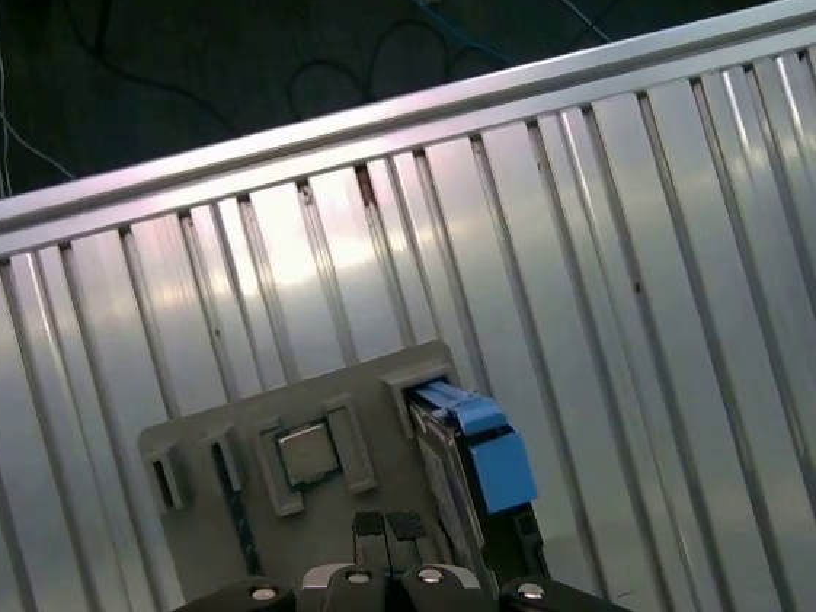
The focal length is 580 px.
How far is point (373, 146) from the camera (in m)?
0.38
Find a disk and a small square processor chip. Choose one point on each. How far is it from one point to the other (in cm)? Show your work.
Disk: at (451, 457), depth ~ 23.6 cm
Small square processor chip: at (309, 457), depth ~ 35.6 cm
Difference in the image plane ~ 7.2 cm
Depth difference = 35.6 - 23.6 = 12.0 cm
Distance = sqrt(difference in the image plane**2 + depth difference**2) = sqrt(7.2**2 + 12.0**2) = 14.0 cm
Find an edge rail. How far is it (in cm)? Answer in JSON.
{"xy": [323, 141], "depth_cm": 38.2}
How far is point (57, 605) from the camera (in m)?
0.36
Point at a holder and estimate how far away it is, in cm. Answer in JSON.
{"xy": [198, 442], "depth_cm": 36.2}
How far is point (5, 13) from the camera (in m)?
1.19
